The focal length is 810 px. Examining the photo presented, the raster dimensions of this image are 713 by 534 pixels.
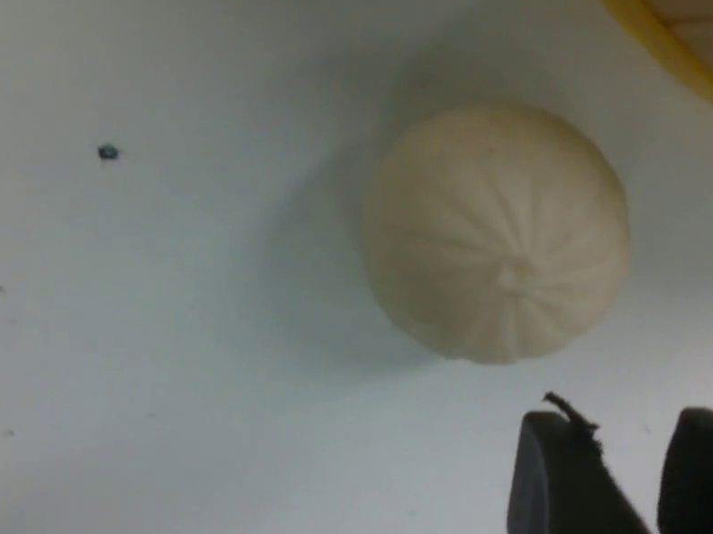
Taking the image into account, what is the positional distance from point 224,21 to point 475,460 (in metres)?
0.114

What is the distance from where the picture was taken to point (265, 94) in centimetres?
17.0

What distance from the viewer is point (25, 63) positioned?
0.165 metres

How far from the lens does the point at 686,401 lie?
194 millimetres

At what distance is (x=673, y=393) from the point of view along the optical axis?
0.193 m

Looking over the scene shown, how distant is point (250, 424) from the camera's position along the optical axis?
18.7 cm

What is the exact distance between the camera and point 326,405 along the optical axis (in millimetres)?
188

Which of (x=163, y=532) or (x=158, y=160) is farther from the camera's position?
(x=163, y=532)

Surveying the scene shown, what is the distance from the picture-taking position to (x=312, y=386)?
18.6cm

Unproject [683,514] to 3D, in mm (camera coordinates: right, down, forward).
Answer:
(42, 32, 109)

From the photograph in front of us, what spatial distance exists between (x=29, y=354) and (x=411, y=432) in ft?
0.293

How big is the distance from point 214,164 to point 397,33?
0.047 metres

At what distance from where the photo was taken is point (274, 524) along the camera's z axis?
0.635 ft

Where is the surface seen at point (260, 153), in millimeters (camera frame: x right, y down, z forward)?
(-21, -24, 173)

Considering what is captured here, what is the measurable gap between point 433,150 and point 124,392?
8.8cm

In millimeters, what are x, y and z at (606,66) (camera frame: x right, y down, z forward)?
(52, -42, 175)

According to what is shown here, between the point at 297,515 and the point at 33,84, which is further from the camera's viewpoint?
the point at 297,515

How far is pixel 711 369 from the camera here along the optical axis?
19.2 cm

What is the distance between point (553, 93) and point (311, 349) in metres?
0.076

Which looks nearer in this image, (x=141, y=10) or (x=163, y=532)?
(x=141, y=10)

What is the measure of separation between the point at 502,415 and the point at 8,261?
11.7 centimetres
